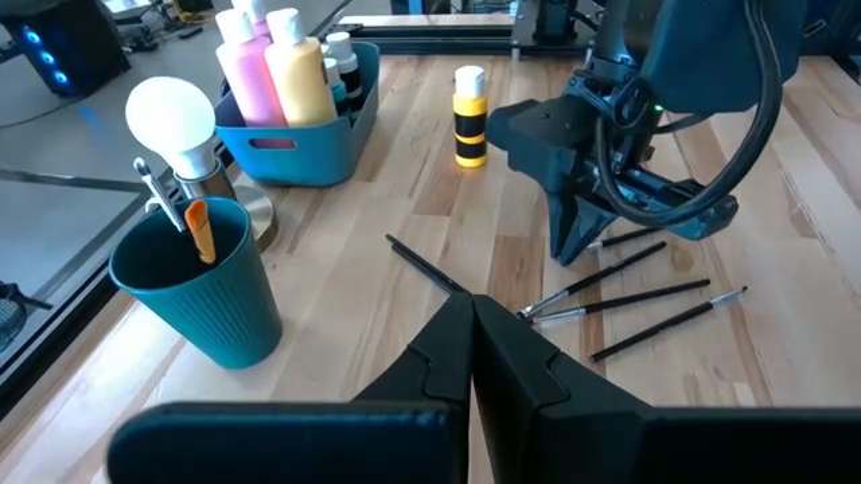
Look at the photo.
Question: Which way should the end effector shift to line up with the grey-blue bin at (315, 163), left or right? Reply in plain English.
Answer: Left!

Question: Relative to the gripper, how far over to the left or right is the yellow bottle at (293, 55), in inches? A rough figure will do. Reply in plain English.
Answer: Looks like 5 in to the left.

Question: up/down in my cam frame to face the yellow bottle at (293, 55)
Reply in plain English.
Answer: Up.

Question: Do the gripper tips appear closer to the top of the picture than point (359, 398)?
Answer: Yes.

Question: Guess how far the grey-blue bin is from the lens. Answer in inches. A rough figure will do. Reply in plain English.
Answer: It's about 17 in away.

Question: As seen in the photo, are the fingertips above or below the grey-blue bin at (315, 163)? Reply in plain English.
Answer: The fingertips appear below the grey-blue bin at (315, 163) in the photo.

